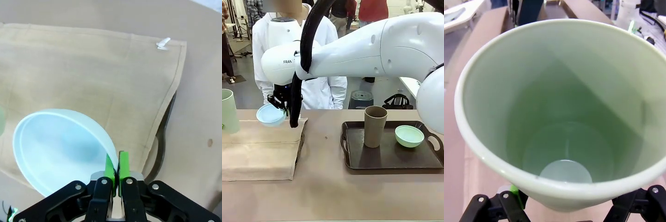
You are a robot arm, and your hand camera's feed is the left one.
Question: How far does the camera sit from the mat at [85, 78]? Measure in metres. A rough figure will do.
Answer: 0.28 m

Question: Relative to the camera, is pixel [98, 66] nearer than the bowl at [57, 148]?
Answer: no

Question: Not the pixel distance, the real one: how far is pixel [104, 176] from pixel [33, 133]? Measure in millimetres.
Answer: 97 mm

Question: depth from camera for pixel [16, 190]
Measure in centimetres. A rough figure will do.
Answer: 37 cm

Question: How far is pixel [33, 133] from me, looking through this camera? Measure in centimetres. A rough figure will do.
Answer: 16 cm

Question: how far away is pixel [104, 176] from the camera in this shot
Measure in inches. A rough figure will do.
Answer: 4 in

